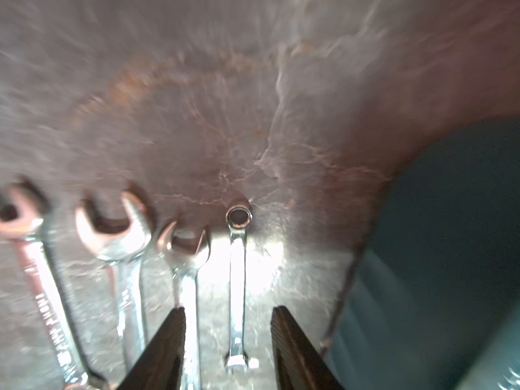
Q1. Straight-line distance, gripper fingertips to the small combination wrench at (238, 213)? Give it in cm. Round it. Tell me briefly.
A1. 4 cm in a straight line.

Q2. wrist view, how much up or down to line the jaws with the double open-end wrench at (21, 229)? Give it in cm. Round it. Tell me briefly.
A2. Nudge it 3 cm up.

Q3. Lateral offset direction of the double open-end wrench at (21, 229) relative to the TCP: left or right? Tell me briefly.
A3. Left, that's it.

Q4. if the hand moves 1 cm straight ahead, does it still fall short of the double open-end wrench at (21, 229)
A4. Yes

